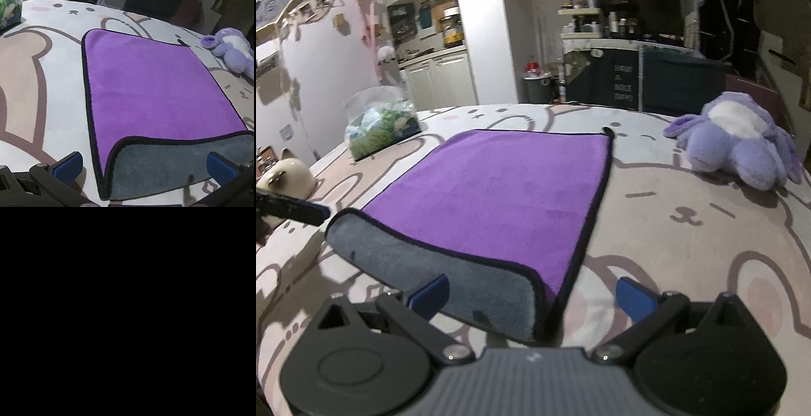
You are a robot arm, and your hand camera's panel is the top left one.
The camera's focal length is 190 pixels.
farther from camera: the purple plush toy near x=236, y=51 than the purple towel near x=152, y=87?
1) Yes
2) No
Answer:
1
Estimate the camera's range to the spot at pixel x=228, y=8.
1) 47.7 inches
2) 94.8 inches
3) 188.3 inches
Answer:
2
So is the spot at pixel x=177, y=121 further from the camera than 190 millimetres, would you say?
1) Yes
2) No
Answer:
1
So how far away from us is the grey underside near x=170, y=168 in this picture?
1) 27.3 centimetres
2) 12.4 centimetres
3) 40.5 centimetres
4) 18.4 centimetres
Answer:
4
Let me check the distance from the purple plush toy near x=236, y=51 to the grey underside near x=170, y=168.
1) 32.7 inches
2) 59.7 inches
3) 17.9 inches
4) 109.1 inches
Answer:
3
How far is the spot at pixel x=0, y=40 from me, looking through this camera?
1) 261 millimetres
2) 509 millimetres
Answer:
1
